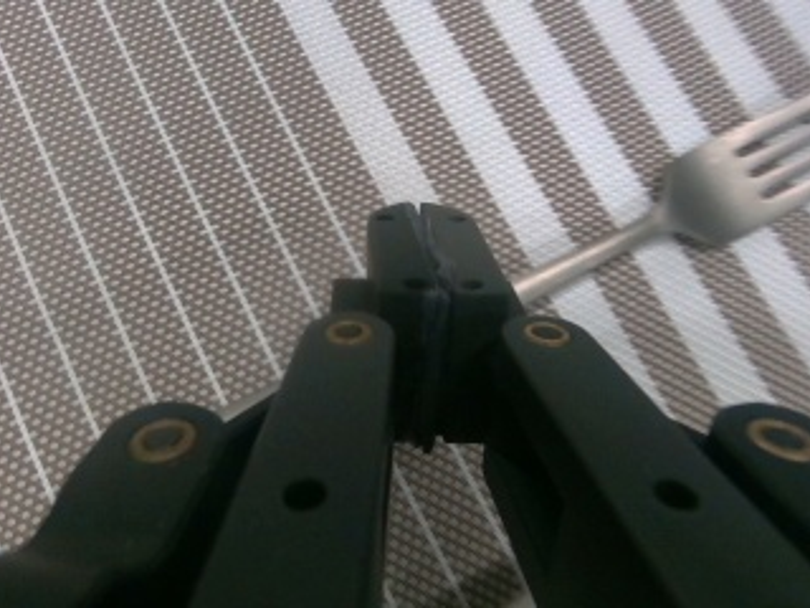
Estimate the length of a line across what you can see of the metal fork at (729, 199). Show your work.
Physical size ≈ 2.3 cm
Edges: (701, 144), (746, 233)
Size in the image = √((746 − 701)² + (233 − 144)²) = 100 px
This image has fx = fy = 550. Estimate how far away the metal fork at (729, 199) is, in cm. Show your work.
Distance = focal length × physical size ÷ size in the image = 550 × 2.3 ÷ 100 = 12.7 cm
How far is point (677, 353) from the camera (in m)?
0.123
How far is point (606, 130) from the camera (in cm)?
13.2
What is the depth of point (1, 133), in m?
0.122
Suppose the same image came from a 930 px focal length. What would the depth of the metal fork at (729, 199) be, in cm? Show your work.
Distance = focal length × physical size ÷ size in the image = 930 × 2.3 ÷ 100 = 21.4 cm
